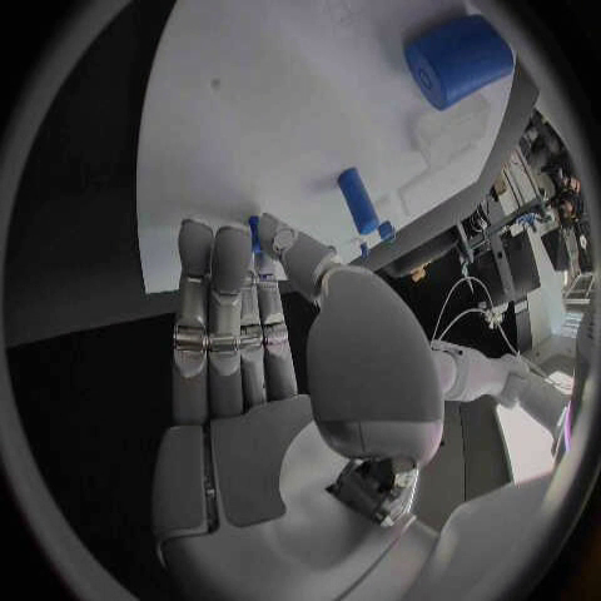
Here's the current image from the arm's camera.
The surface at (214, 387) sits 8 centimeters from the camera.
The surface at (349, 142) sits 8 centimeters from the camera.
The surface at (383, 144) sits 9 centimeters from the camera.
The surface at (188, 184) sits 7 centimeters from the camera.
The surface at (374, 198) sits 16 centimeters from the camera.
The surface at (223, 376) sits 8 centimeters from the camera.
